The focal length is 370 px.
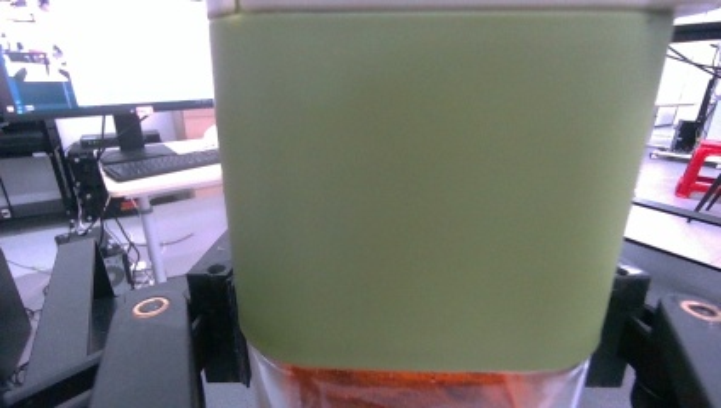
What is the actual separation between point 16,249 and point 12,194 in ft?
1.578

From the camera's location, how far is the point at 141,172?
104.7cm

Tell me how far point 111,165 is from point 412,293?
1297 millimetres

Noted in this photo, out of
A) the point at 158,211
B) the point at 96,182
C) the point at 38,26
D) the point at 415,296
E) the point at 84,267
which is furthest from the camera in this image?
the point at 96,182

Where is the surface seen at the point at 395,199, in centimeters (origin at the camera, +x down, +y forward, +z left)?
(-0.1, 5.6, -0.5)

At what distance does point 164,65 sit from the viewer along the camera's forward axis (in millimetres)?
1205

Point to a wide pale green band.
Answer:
(434, 186)

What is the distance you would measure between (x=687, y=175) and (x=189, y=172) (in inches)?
139.16

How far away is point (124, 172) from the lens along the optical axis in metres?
1.050

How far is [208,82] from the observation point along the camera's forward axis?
1.303 metres

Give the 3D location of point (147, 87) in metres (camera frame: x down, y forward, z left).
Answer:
(-0.381, 1.192, 0.696)

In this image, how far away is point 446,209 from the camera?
2.22 inches

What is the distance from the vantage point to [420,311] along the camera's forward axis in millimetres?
61

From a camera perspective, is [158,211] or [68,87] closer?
[68,87]

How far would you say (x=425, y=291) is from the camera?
6.0 cm

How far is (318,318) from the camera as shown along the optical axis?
62 millimetres

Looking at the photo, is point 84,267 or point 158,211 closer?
point 84,267

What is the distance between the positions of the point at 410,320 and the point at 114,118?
1.463 m
